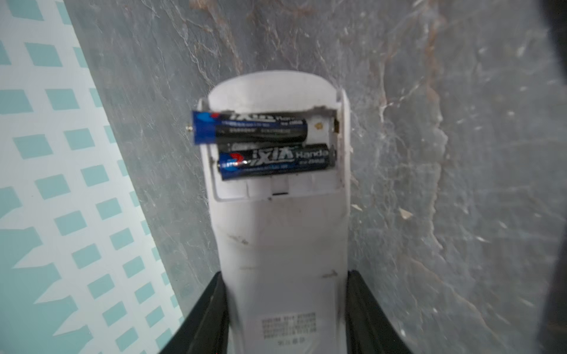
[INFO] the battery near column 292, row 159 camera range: 8 cm
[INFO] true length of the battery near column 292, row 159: 4 cm
